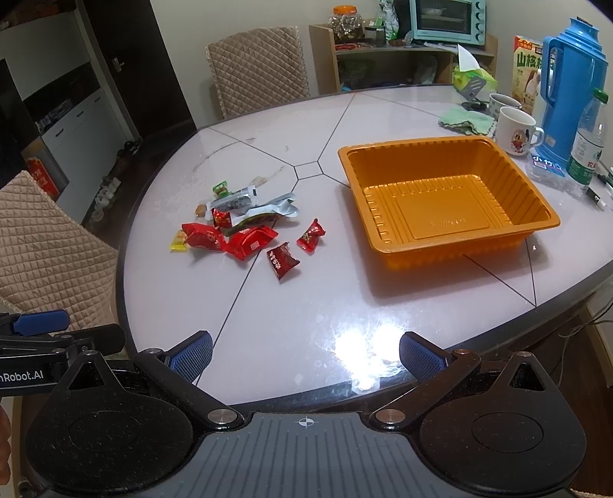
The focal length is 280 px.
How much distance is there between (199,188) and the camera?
0.526m

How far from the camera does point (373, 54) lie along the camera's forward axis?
126.2 centimetres

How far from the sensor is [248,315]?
340 millimetres

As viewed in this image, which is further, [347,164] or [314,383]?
[347,164]

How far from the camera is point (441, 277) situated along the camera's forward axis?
0.327m

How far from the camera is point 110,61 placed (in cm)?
192.7

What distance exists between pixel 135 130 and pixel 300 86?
2.537m

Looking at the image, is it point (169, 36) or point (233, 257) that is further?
point (169, 36)

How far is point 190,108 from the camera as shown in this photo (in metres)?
1.368

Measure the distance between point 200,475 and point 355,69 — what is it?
5.646ft

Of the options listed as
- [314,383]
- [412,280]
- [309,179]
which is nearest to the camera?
[314,383]

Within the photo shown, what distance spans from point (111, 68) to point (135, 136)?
36.28 inches

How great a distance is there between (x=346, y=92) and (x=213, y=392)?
0.820m

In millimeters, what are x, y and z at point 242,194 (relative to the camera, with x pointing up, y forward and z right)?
(113, 445, -102)

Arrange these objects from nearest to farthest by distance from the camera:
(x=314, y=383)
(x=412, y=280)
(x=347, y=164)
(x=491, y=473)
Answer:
1. (x=491, y=473)
2. (x=314, y=383)
3. (x=412, y=280)
4. (x=347, y=164)

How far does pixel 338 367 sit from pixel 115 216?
2261 mm

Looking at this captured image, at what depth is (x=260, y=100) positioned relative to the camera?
119.7 centimetres

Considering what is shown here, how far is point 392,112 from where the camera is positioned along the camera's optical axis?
60.8 centimetres

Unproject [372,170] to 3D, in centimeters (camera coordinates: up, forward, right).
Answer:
(14.7, 42.3, 10.4)

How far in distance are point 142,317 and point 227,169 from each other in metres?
0.337

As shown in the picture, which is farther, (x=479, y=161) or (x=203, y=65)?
(x=203, y=65)

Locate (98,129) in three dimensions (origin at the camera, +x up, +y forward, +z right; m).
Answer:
(1.334, 2.034, -2.039)

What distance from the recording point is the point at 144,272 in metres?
0.416
